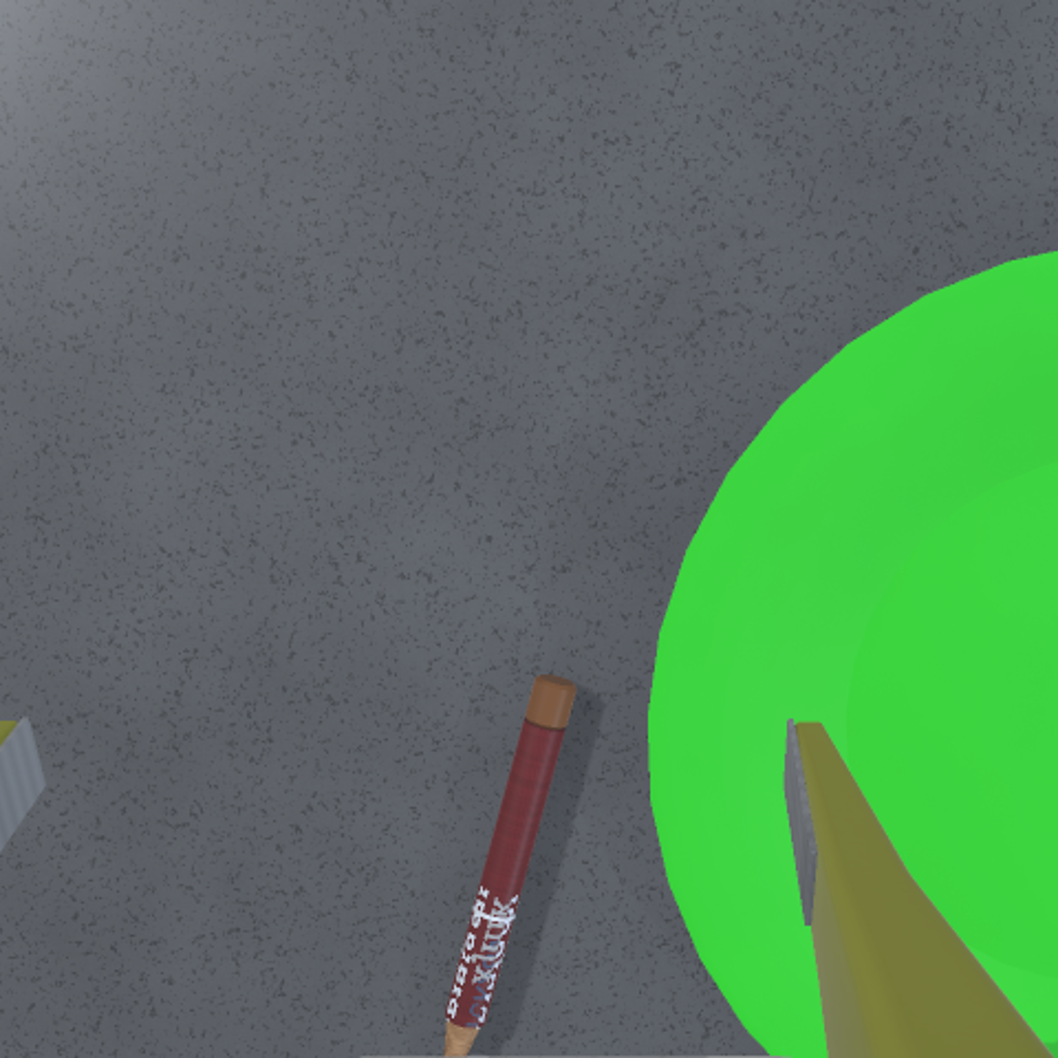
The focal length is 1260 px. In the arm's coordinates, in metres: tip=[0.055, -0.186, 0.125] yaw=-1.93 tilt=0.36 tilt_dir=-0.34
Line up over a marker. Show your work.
Marker: pixel (508, 860)
Where the gripper would land: (545, 561)
Offset right in the picture: about -0.010 m
Offset up in the picture: about -0.083 m
Picture right, in the arm's axes = (cos(yaw), sin(yaw)) = (cos(-1.93), sin(-1.93)) = (-0.352, -0.936)
Picture up, in the arm's axes = (-sin(yaw), cos(yaw)) = (0.936, -0.352)
Move = offset right * picture right + offset up * picture up = -0.010 * (-0.352, -0.936) + (-0.083) * (0.936, -0.352) = (-0.074, 0.039) m
Target = tip + move = (0.055, -0.186) + (-0.074, 0.039) = (-0.019, -0.147) m
Distance to move = sqrt((-0.074)^2 + 0.039^2) = 0.084 m
Lined up to begin with (within 0.02 m)? 0.084 >= 0.02, so no
